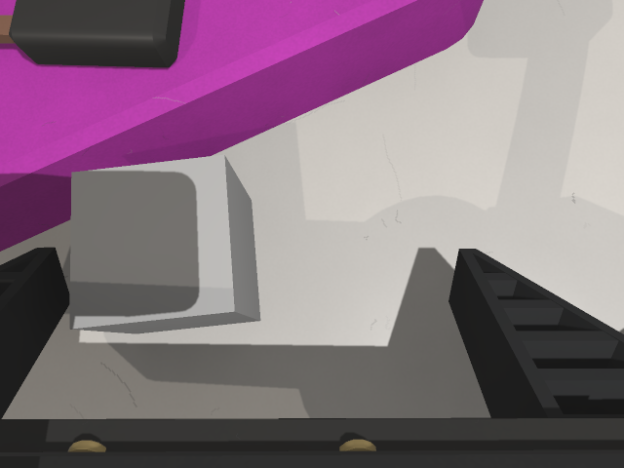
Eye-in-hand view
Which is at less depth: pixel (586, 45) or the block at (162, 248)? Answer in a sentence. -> That would be the block at (162, 248).
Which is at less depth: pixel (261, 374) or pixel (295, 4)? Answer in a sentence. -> That would be pixel (261, 374).
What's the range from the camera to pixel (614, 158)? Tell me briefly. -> About 132 millimeters from the camera.
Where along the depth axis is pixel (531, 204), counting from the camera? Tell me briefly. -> 131 millimeters or so.
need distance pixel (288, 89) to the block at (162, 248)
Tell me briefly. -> Estimated: 52 millimeters.
